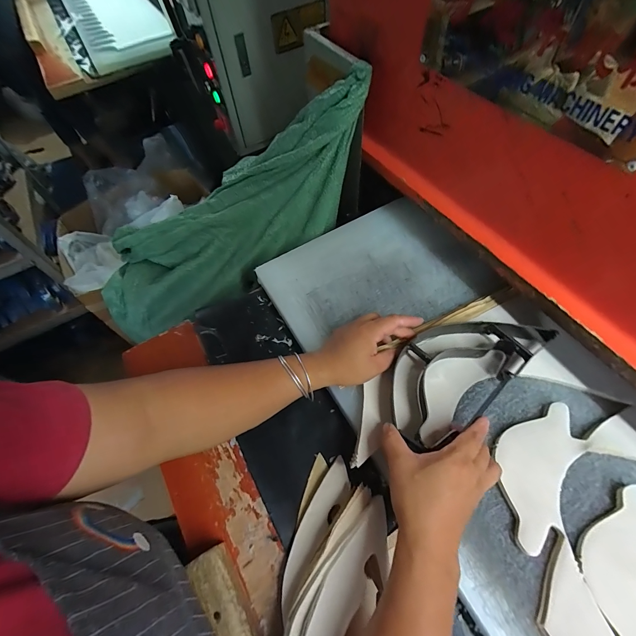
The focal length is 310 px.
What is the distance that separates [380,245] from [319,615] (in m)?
0.48

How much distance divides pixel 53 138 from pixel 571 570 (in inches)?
111.15

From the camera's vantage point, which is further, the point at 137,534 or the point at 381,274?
the point at 381,274

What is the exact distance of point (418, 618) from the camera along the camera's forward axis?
243mm

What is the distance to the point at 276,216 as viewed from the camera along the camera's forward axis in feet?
1.84

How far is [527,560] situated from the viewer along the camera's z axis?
32.4 centimetres

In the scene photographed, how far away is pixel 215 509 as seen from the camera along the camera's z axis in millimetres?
376

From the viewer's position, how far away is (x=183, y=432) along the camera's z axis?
0.33 metres

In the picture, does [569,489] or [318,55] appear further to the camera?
[318,55]

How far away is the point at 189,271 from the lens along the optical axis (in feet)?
2.13

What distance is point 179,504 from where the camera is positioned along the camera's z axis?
0.38 m

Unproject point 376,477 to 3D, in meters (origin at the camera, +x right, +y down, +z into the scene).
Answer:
(0.075, 0.203, 0.400)

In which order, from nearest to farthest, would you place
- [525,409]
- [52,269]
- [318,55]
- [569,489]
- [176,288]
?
[569,489] < [525,409] < [318,55] < [176,288] < [52,269]

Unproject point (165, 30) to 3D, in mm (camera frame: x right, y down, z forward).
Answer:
(-486, -919, 1006)

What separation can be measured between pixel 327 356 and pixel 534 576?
30.6 centimetres

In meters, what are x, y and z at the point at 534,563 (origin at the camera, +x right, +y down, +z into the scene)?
(0.223, 0.252, 0.324)

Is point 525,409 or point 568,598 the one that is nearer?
point 568,598

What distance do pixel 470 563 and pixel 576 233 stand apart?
366 mm

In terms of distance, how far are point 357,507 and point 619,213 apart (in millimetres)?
393

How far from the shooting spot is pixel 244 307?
51.4cm

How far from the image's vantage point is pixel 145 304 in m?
0.68

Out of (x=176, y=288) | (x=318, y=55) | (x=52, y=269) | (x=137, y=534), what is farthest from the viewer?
(x=52, y=269)

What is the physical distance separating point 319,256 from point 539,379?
36.2cm
